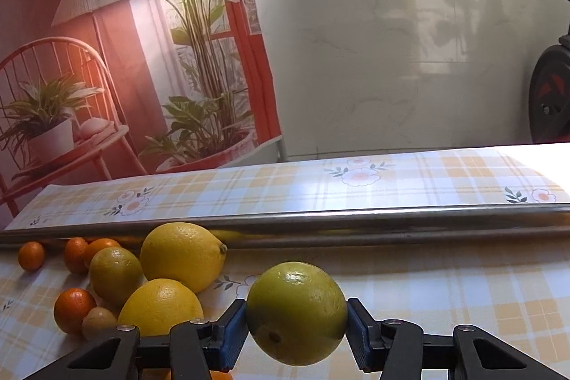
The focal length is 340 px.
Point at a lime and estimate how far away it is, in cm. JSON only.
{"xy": [295, 312], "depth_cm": 11.7}
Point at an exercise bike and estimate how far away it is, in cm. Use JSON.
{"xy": [560, 97], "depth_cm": 76.2}
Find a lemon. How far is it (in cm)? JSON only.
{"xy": [186, 254], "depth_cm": 22.1}
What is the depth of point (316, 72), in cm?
119.1
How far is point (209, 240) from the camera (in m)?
0.232
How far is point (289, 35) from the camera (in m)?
1.105
